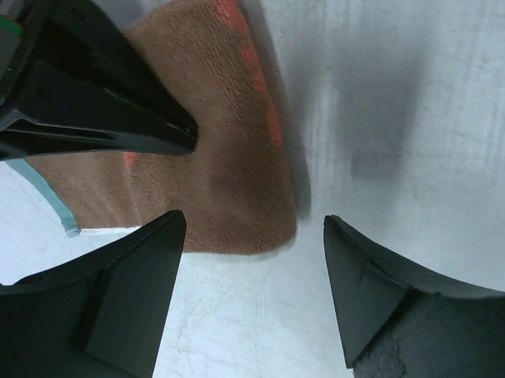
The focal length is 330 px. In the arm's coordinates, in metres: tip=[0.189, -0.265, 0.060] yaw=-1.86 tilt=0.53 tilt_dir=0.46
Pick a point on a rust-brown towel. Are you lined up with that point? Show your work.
Rust-brown towel: at (230, 186)
Spot straight below the gripper: (278, 187)
Gap right in the image: about -0.026 m
Gap up in the image: about -0.003 m
Image right, in the arm's axes = (cos(yaw), sin(yaw)) = (cos(-1.86), sin(-1.86)) = (-0.285, -0.958)
Image up, in the arm's axes = (-sin(yaw), cos(yaw)) = (0.958, -0.285)
Move = gap right * image right + gap up * image up = -0.026 * (-0.285, -0.958) + (-0.003) * (0.958, -0.285) = (0.005, 0.026) m
Goal = tip + move = (0.189, -0.265) + (0.005, 0.026) = (0.194, -0.239) m
Distance to move = sqrt(0.005^2 + 0.026^2) = 0.026 m
Lined up (within 0.02 m)? 0.026 >= 0.02, so no
